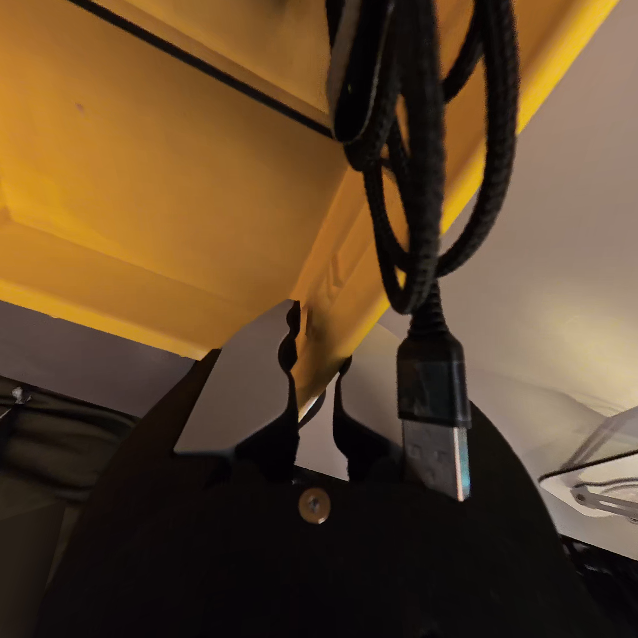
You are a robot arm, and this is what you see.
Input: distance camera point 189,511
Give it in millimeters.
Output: The camera is 49 mm from point 189,511.
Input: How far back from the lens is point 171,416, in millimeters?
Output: That's 72 mm.
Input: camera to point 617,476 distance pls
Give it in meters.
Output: The camera is 0.405 m from point 617,476.
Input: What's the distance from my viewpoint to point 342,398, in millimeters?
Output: Roughly 77 mm.
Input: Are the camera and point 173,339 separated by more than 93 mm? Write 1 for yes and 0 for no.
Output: 1
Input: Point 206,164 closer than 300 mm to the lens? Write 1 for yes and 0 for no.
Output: 1
